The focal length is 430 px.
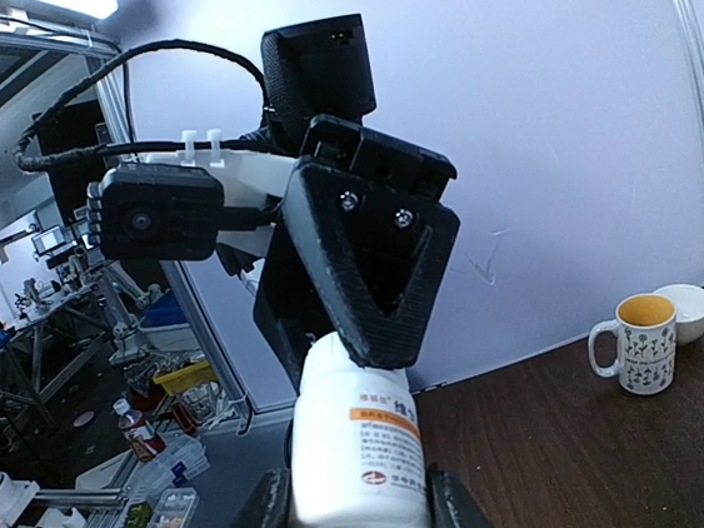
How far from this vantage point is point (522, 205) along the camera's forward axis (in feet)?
2.12

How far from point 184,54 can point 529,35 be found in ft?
1.80

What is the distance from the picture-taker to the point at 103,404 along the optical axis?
2.83 metres

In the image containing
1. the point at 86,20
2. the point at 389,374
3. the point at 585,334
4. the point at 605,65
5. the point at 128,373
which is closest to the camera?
the point at 389,374

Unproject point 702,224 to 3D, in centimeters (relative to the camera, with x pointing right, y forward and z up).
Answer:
(69.2, 63.8, 7.7)

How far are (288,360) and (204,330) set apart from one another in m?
0.64

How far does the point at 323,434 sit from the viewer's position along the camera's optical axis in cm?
8.8

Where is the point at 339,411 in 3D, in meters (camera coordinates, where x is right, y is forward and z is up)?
(-0.003, 0.093, -0.033)

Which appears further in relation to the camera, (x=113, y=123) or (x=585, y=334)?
(x=585, y=334)

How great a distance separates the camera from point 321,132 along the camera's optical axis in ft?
0.53

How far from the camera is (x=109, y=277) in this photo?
3.850ft

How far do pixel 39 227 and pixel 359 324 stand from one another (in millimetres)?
4456

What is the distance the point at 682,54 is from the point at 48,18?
3.361 feet

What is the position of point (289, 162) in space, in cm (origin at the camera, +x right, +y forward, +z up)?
(-2.7, 18.0, 4.4)

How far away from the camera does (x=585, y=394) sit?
535 mm

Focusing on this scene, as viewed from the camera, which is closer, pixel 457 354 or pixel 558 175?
pixel 558 175

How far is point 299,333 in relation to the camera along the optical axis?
0.504 feet

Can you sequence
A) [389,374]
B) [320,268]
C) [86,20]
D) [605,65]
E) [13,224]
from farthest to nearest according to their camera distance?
1. [13,224]
2. [605,65]
3. [86,20]
4. [320,268]
5. [389,374]

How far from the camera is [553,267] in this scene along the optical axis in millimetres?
676

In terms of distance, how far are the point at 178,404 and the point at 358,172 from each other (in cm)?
88.1

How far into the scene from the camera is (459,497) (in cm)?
7.6

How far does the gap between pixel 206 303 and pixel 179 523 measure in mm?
379

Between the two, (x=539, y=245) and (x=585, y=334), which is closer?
(x=539, y=245)
